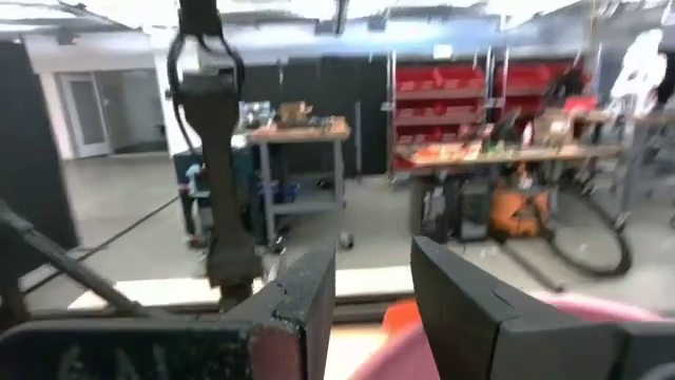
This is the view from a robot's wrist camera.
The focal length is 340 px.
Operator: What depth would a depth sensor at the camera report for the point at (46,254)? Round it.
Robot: The scene depth at the point at (46,254) is 0.5 meters.
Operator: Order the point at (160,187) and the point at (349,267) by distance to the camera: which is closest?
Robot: Of the point at (160,187) and the point at (349,267), the one in front from the camera's view is the point at (349,267).
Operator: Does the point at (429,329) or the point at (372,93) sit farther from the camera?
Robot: Of the point at (429,329) and the point at (372,93), the camera is farther from the point at (372,93).
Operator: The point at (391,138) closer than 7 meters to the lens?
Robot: yes
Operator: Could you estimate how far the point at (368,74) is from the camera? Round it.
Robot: By my estimate, the point at (368,74) is 4.1 meters from the camera.
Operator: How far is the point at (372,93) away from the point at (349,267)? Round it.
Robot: The real-world distance between the point at (372,93) and the point at (349,267) is approximately 2.4 meters.
